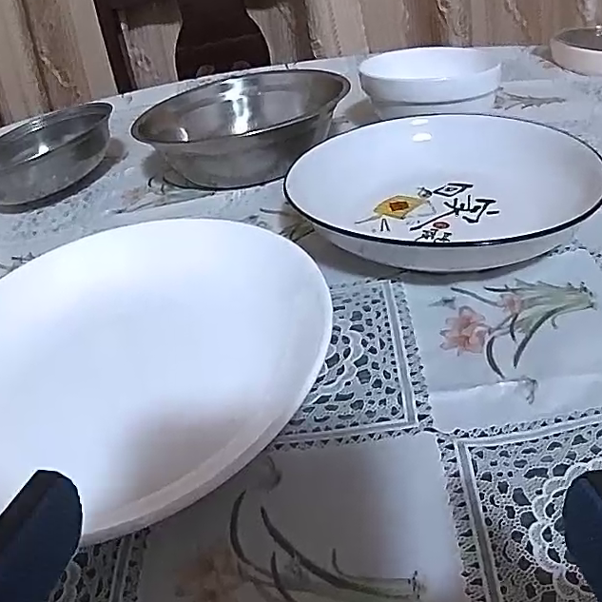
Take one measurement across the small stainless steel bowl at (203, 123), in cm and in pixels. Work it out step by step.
True size ≈ 12.2 cm
Opposite edges: (159, 150), (334, 108)
Size in pixels = √((334 − 159)² + (150 − 108)²) = 180 px
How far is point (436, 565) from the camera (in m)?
0.17
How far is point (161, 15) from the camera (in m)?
0.90
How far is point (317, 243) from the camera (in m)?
0.33
